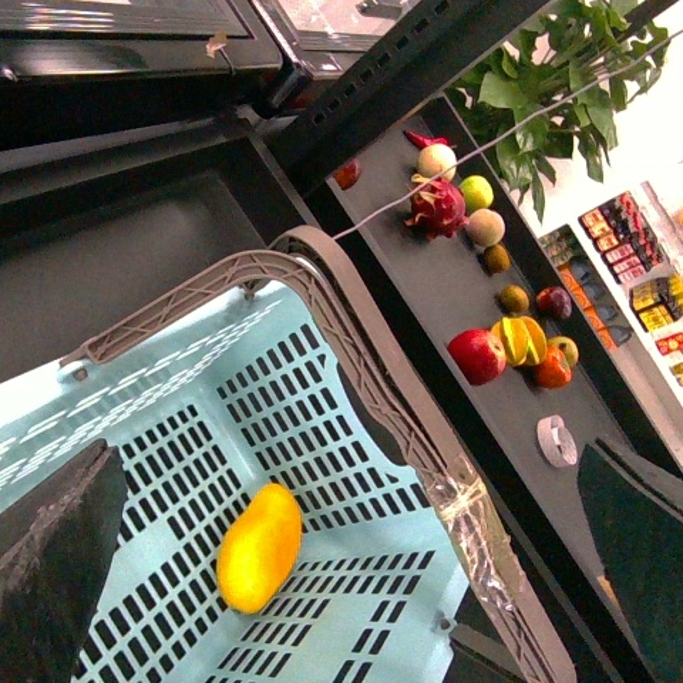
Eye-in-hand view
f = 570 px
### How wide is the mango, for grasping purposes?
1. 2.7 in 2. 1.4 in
1

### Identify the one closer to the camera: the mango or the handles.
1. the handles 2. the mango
1

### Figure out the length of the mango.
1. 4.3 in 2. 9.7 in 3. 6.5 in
1

